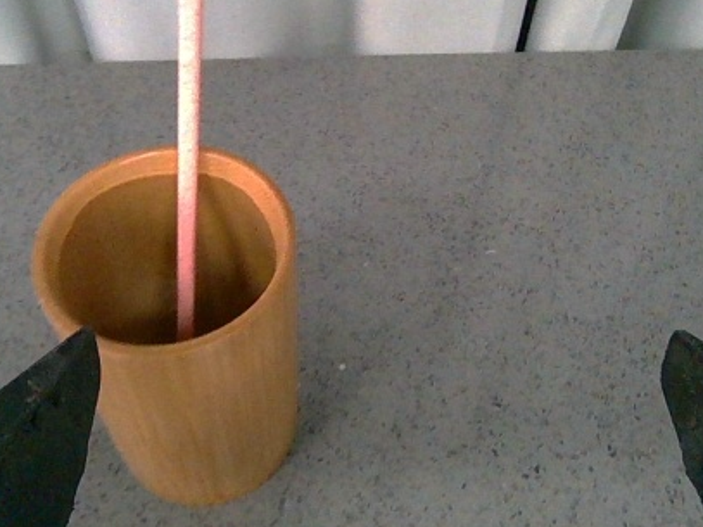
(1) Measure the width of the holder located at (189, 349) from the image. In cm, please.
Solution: 7.3 centimeters
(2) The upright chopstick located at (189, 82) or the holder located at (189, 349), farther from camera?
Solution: the upright chopstick
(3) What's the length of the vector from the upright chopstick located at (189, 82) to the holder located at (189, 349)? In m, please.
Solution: 0.087 meters
